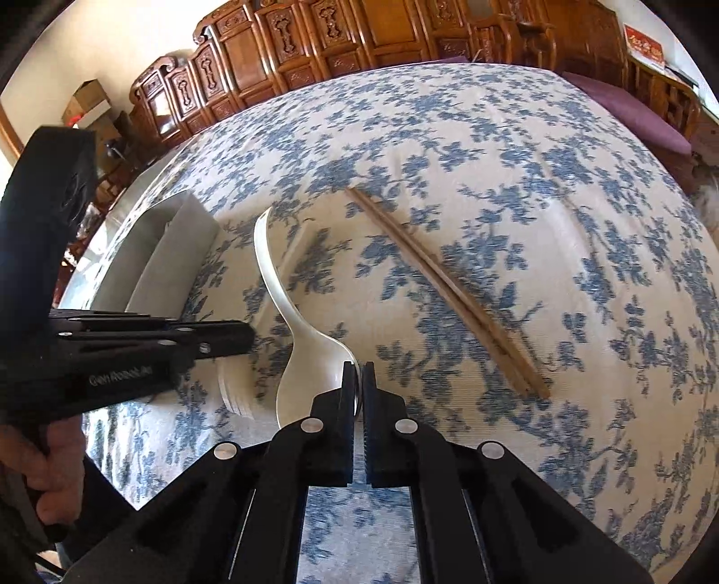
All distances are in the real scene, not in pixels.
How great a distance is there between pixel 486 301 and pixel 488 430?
7.0 cm

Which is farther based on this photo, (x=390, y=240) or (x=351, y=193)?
(x=351, y=193)

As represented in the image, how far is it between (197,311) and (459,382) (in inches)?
8.08

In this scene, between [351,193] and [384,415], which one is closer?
[384,415]

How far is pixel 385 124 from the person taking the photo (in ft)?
0.92

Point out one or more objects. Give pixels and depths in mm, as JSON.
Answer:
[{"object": "floral bench", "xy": [562, 234], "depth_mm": 149}, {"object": "white spoon", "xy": [310, 360], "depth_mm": 145}]

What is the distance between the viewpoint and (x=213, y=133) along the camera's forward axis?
0.55 metres

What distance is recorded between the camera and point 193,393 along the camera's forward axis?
167 mm

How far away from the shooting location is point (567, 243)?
144mm

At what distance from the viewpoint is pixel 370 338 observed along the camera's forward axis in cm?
15.3

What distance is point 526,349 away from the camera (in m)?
0.12

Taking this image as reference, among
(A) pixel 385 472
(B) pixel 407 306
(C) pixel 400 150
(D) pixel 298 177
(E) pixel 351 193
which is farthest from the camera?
(D) pixel 298 177

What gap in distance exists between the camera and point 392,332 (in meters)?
0.15

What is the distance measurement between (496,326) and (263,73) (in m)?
1.48

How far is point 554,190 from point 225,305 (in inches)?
10.97

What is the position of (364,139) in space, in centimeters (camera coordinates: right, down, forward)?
(0.8, -18.4, 27.3)

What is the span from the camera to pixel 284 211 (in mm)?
239

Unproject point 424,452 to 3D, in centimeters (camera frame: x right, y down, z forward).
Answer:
(1.8, 4.1, 6.6)
